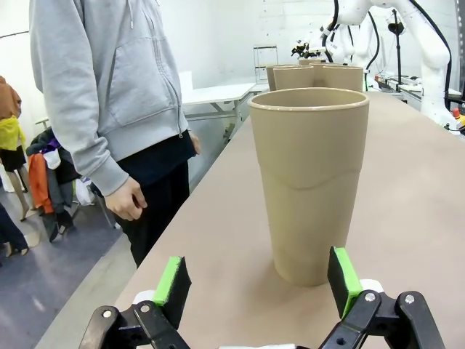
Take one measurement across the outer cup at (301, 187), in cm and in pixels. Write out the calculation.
Physical span ≈ 7.0 cm
Edge pixels: (265, 193), (358, 178)
Apparent span = √((358 - 265)² + (193 - 178)²) = 94 px
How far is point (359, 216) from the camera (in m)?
0.30
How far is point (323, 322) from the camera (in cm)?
18.4
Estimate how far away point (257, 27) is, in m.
3.24
